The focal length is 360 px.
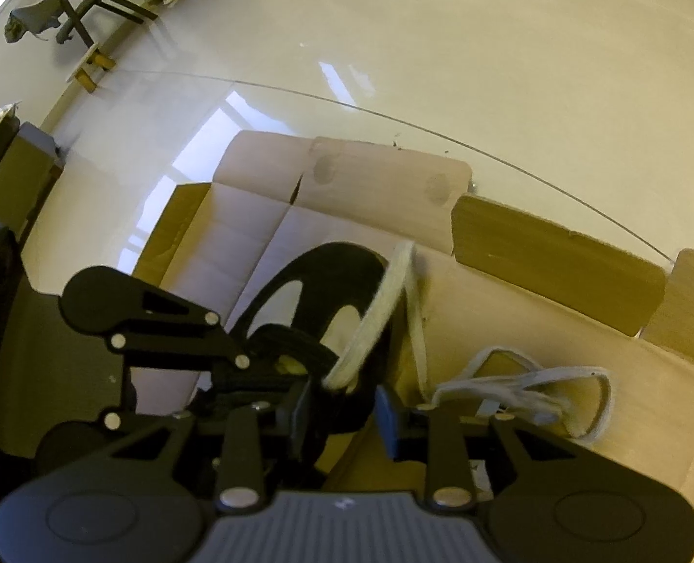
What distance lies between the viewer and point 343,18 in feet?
1.416

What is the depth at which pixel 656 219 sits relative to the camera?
0.182 meters

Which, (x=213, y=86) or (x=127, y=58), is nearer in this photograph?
(x=213, y=86)

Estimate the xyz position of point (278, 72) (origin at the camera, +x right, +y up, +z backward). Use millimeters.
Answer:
(-94, 290, -437)

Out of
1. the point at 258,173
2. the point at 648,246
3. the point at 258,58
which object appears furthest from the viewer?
the point at 258,58

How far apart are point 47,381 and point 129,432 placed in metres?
0.049

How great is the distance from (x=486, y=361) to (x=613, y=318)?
0.083 metres

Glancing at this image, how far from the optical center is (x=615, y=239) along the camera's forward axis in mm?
193

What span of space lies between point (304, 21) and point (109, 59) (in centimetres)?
156.3

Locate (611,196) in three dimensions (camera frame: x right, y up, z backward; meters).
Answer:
(0.186, 0.064, -0.203)

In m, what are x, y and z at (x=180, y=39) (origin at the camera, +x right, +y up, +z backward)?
(-0.479, 0.715, -0.803)

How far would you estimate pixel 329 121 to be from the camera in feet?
1.138

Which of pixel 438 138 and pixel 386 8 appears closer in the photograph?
pixel 438 138

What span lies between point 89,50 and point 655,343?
2166 millimetres

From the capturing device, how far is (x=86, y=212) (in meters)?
0.602

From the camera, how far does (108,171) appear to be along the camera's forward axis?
0.618 metres

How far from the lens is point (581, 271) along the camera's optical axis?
0.531 ft

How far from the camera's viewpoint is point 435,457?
73mm

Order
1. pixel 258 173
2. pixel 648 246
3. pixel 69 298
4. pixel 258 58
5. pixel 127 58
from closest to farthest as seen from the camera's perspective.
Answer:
pixel 69 298, pixel 648 246, pixel 258 173, pixel 258 58, pixel 127 58

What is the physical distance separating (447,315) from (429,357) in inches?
1.14

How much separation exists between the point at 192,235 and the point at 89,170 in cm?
61.6

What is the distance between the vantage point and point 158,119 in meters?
0.581

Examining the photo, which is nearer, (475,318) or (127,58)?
(475,318)
